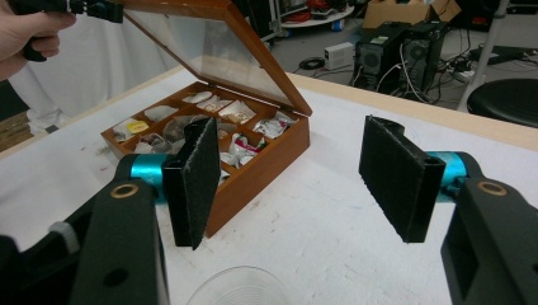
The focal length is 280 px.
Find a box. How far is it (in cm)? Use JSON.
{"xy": [387, 13], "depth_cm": 222.8}
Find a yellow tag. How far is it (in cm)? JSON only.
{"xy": [137, 126], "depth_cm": 42.8}
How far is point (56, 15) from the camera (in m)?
0.347
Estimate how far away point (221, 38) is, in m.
0.305
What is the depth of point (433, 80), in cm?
174.0
